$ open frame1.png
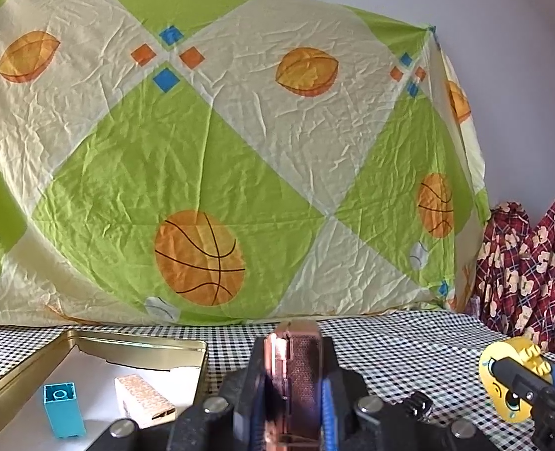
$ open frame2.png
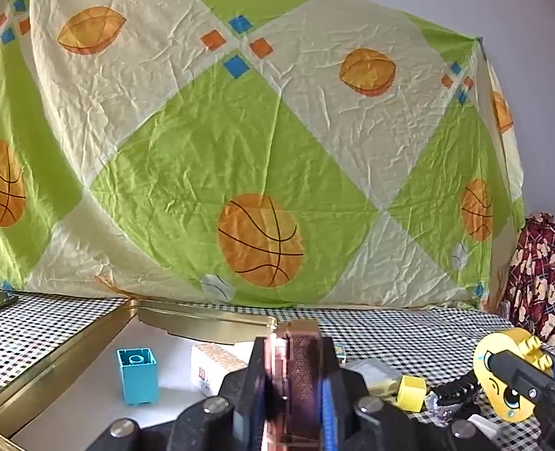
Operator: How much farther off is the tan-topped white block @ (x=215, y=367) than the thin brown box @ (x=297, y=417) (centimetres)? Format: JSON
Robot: {"result_cm": 15.2}
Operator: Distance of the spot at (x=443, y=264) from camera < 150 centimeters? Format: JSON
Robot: {"result": true}
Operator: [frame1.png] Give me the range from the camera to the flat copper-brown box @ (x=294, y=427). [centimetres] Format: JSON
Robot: {"result_cm": 8.4}
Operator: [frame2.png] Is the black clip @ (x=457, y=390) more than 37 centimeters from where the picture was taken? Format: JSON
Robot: {"result": false}
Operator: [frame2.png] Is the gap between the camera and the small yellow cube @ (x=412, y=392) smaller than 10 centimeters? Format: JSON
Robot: {"result": false}
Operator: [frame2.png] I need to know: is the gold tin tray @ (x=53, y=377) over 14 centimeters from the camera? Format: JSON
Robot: {"result": true}
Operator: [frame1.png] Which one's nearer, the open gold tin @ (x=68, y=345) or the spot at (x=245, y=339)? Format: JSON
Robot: {"result": "open gold tin @ (x=68, y=345)"}
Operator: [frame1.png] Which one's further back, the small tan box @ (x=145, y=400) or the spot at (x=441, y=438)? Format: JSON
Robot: {"result": "small tan box @ (x=145, y=400)"}
